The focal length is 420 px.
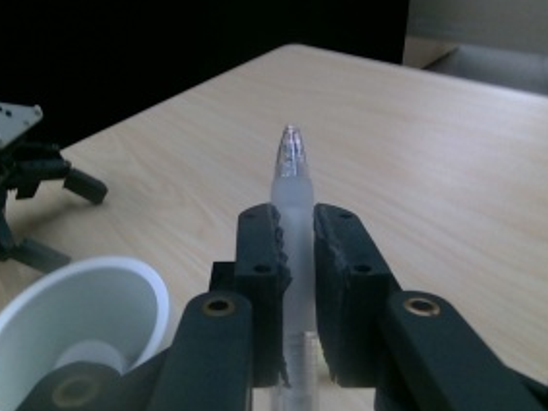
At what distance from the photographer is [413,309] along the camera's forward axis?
0.234 ft

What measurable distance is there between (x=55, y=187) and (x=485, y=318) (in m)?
0.437

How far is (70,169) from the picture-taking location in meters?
0.399

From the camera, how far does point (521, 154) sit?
1.230ft

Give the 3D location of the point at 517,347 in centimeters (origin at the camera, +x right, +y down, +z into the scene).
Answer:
(13.6, 7.9, 23.7)

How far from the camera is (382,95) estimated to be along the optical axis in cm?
50.4

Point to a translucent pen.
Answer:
(293, 216)

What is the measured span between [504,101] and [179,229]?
35.7cm

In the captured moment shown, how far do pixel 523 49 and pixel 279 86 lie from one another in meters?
1.449

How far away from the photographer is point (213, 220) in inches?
14.64

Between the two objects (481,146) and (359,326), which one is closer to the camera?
(359,326)

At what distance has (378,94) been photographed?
1.668 feet

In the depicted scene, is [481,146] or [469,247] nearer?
[469,247]

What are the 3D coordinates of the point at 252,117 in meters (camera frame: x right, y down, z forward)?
(-0.026, -0.107, 0.515)

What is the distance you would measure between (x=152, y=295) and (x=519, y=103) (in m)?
0.422

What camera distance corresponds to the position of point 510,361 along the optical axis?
0.232 meters

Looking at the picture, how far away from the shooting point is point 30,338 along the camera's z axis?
0.194 m

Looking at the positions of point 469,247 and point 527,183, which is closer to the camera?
point 469,247
